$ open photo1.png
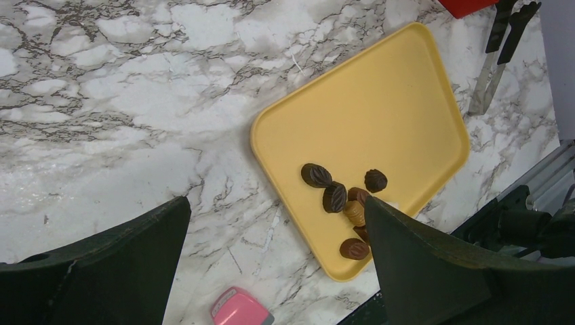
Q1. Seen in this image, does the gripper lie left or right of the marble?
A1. right

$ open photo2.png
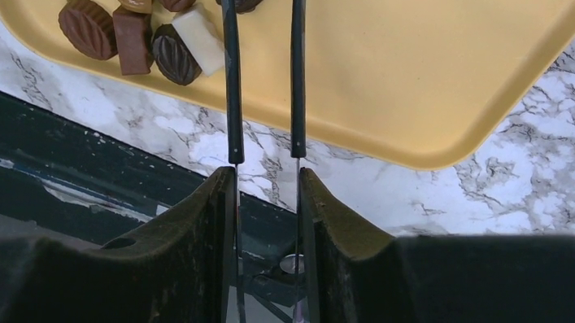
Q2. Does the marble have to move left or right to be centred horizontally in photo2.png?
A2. left

